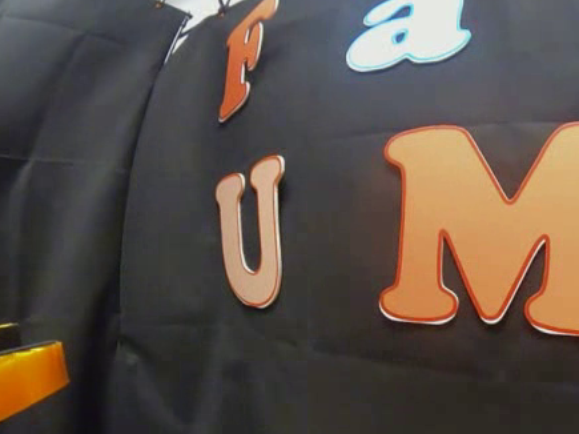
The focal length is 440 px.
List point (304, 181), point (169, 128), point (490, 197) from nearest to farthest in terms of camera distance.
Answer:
point (490, 197)
point (304, 181)
point (169, 128)

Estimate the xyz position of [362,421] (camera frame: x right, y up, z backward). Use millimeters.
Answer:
(95, -346, -571)

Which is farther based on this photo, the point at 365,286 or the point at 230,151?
the point at 230,151

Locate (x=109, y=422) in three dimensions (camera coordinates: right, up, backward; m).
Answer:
(-0.537, -0.539, -0.957)

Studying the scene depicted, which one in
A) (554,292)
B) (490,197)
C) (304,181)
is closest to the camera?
(554,292)

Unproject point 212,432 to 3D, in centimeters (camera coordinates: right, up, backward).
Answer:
(-20.8, -50.1, -83.0)

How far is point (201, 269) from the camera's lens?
0.872 m

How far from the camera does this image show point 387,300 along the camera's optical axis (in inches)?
22.16

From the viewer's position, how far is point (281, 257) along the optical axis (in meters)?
0.713

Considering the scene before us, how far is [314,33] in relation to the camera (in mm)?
763

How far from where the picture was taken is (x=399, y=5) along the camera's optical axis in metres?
0.656

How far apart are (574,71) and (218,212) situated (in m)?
0.674

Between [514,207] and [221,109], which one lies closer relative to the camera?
[514,207]

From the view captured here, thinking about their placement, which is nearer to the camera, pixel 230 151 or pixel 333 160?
pixel 333 160

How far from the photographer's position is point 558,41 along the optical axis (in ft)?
1.552

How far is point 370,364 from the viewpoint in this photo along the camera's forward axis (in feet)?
1.878

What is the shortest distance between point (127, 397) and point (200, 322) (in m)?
0.348

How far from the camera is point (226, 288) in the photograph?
2.721 ft

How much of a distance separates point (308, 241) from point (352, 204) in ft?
0.330

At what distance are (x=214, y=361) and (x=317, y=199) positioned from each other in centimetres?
44.7

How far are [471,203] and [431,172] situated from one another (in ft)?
0.251

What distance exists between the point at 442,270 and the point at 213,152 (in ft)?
1.882

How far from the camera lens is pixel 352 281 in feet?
2.006
